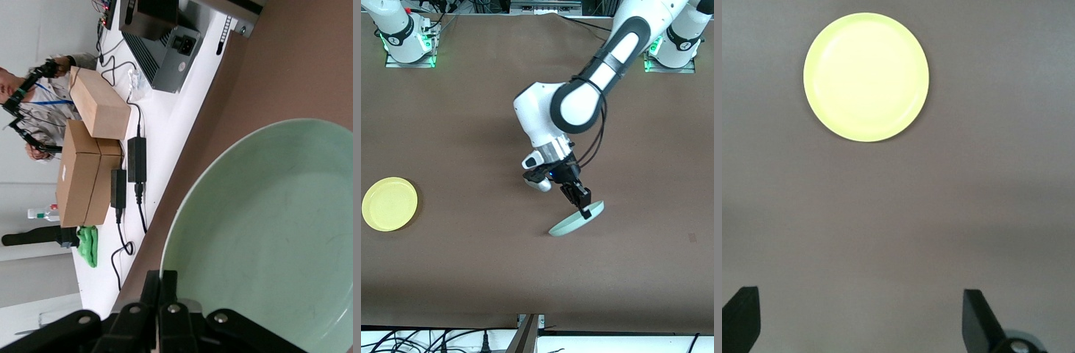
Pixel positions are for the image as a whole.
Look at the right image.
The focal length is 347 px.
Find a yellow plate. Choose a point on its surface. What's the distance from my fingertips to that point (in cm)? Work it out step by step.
Where the fingertips would meet: pixel (864, 298), depth ≈ 16.4 cm
Yellow plate: pixel (866, 77), depth ≈ 52.3 cm
Ahead = object depth − fingertip depth = 52.3 − 16.4 = 35.9 cm
Right of the fingertips ≈ -2.2 cm
Down from the fingertips ≈ -20.3 cm
Distance = √(ahead² + right² + down²) = √(35.9² + (-2.2)² + (-20.3)²) = 41.3 cm
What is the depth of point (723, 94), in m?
0.540
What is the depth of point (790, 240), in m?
0.590
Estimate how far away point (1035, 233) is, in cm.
57.6
